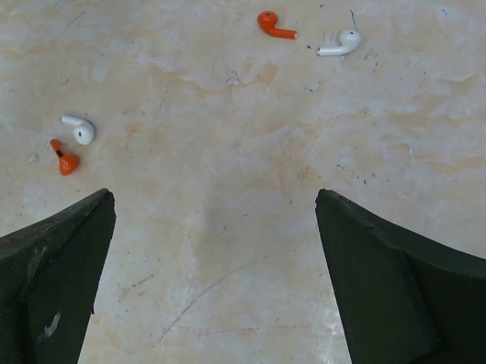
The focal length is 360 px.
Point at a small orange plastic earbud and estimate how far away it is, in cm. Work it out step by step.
Position in the image: (266, 19)
Edges: (260, 14), (288, 39)
Span in pixels = sqrt((288 - 260)^2 + (39 - 14)^2) = 38 px
True span ≈ 2.9 cm
Depth = focal length * true span / span in pixels = 360 * 2.9 / 38 = 27.5 cm
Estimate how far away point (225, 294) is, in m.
0.255
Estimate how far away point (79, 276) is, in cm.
11.1
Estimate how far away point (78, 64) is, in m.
0.295
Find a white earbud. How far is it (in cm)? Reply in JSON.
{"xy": [83, 127], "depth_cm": 27.5}
